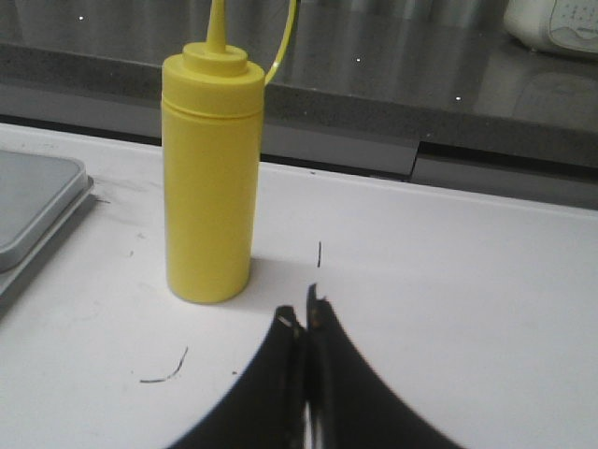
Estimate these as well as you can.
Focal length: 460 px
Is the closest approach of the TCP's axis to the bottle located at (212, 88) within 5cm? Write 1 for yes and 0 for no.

0

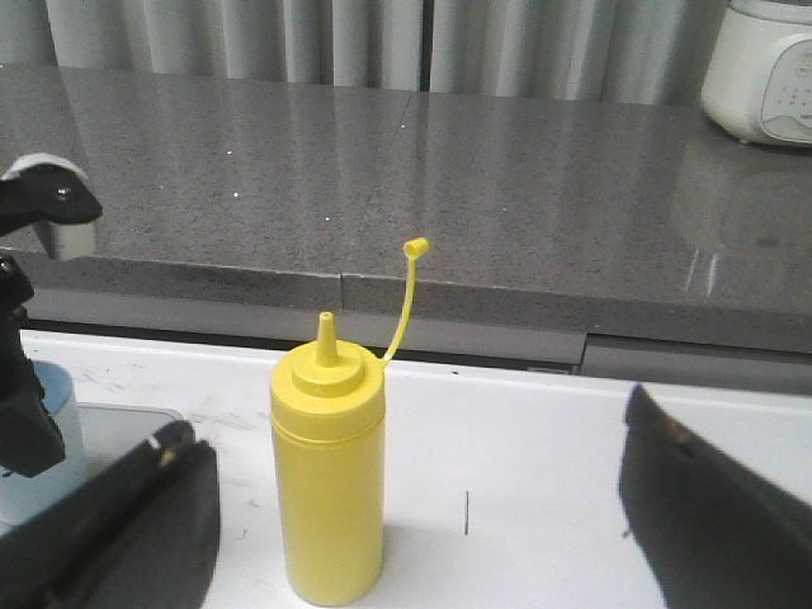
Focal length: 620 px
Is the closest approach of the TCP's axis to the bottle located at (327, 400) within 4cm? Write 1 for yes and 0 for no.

0

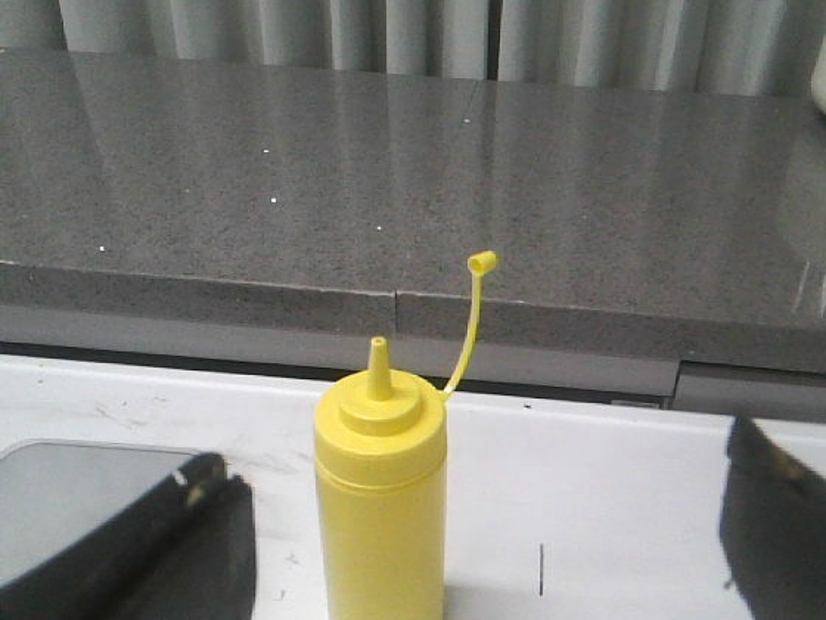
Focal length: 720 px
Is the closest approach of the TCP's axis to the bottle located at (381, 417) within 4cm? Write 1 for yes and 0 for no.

0

